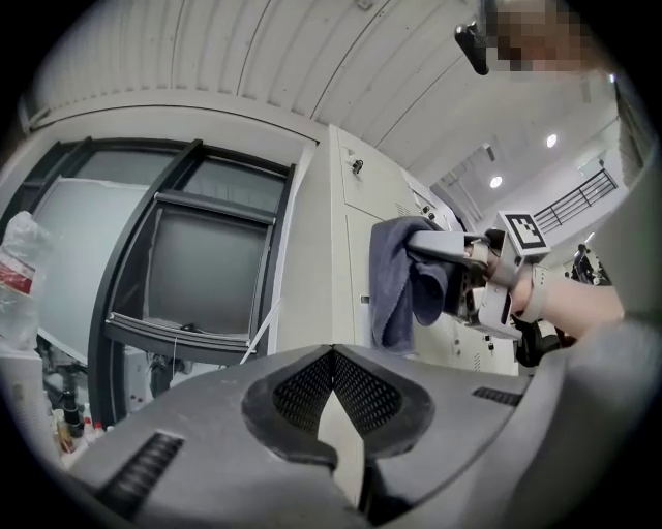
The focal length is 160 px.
Would the spot at column 277, row 346 be more than 1 m from the camera in this shot? (Y/N)

N

Given the spot at column 334, row 236 and the spot at column 401, row 311, return the one farther from the camera.

The spot at column 334, row 236 lies farther out.

the depth at the spot at column 443, row 157?

Roughly 1.206 m.

The spot at column 373, row 245 — depth?

0.241 m, roughly.

How far back from the lens is the spot at column 303, row 287?

Around 0.322 m.

In three-dimensional space, how far apart are the spot at column 443, row 157 and the spot at column 277, row 346?

Around 2.040 m, point to point.

Camera distance of the spot at column 470, row 318?

I'd say 0.158 m.

Roughly how far is the spot at column 334, row 236 from the spot at column 303, row 287 in the actual scene?

Estimated: 0.137 m.

